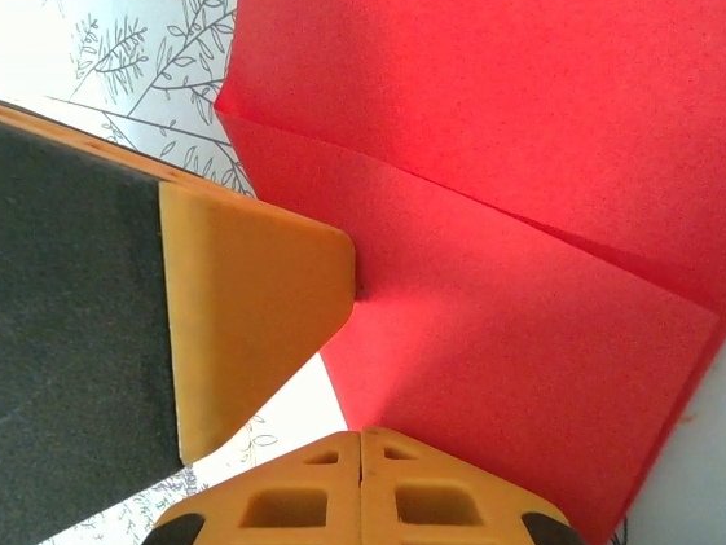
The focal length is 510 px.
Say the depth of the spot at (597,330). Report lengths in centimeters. ~6.5 cm
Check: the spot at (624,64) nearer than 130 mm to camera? yes
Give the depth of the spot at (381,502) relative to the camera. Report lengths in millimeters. ~67 mm
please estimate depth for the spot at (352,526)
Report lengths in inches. ~2.4 in
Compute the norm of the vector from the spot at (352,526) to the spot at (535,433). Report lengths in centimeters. ~2.9 cm
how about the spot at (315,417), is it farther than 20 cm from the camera no
